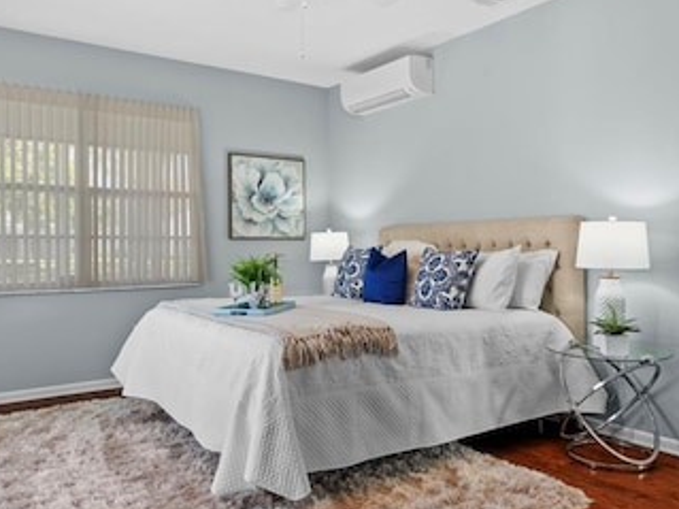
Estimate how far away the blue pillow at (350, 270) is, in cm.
444.9
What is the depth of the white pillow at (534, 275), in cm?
375.8
